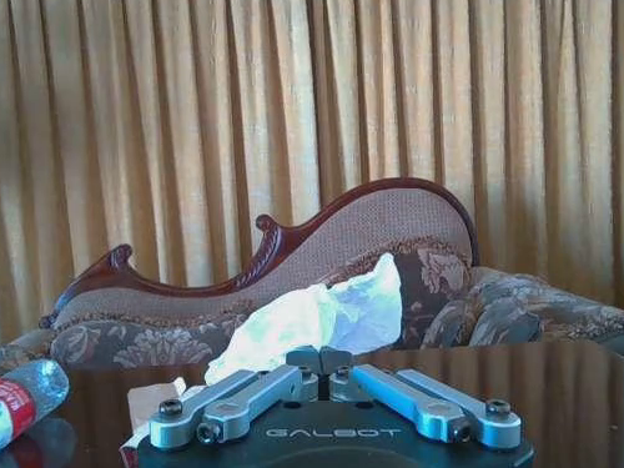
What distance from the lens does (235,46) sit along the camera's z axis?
91.90 inches

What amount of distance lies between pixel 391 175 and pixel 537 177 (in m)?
0.730

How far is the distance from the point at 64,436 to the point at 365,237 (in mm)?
1405

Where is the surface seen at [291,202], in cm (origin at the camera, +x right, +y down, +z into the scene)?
(-10.1, -15.2, 240.1)

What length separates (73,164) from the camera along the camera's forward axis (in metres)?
2.339

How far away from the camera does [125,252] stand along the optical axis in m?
1.864

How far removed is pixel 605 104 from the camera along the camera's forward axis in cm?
243.6

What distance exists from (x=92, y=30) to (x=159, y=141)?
1.980ft

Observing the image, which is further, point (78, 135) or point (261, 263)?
point (78, 135)

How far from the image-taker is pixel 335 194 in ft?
7.896

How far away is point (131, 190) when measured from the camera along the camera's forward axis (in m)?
2.354

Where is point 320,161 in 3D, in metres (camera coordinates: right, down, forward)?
(0.039, -0.345, 2.352)

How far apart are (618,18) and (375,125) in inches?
49.55

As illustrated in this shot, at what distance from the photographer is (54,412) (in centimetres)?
55.6

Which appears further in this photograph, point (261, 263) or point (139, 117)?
point (139, 117)

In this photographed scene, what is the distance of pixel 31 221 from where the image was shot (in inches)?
92.59

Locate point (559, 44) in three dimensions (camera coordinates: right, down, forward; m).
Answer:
(1.208, -0.926, 2.439)

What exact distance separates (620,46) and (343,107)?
53.41 inches

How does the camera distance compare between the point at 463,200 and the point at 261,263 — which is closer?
the point at 261,263

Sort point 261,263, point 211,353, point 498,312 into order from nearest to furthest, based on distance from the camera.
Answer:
point 498,312 < point 211,353 < point 261,263

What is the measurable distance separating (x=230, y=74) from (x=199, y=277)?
0.996 m

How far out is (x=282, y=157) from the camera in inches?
93.95

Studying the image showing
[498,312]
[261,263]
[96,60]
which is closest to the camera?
[498,312]
